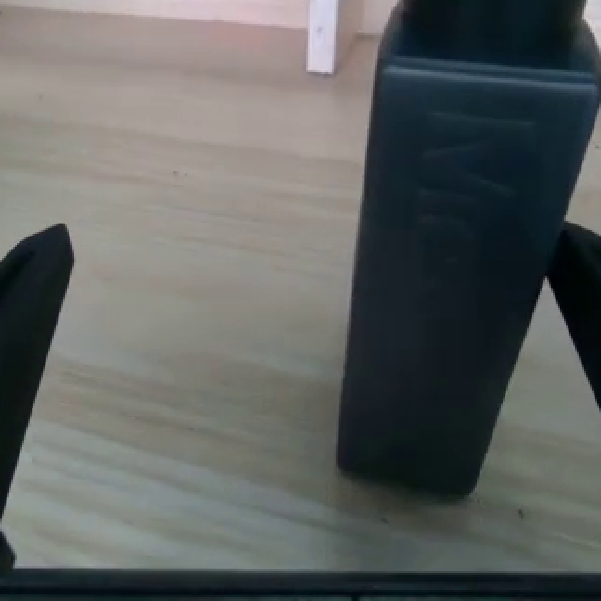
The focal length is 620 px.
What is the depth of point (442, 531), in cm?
13.9
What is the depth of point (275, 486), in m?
0.15
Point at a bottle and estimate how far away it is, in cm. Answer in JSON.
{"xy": [488, 65], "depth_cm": 8.9}
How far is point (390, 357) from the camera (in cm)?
12.2
